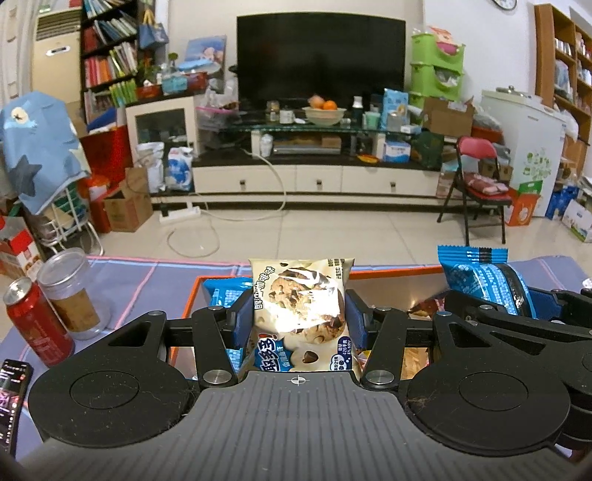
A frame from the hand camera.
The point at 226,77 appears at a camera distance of 166.8cm.
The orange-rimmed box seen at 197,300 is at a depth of 24.4cm.
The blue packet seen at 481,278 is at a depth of 14.0cm.
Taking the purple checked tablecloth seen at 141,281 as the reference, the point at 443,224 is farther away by 103.4cm.
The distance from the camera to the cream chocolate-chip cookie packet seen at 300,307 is 13.5cm.
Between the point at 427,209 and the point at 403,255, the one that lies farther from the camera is the point at 427,209.
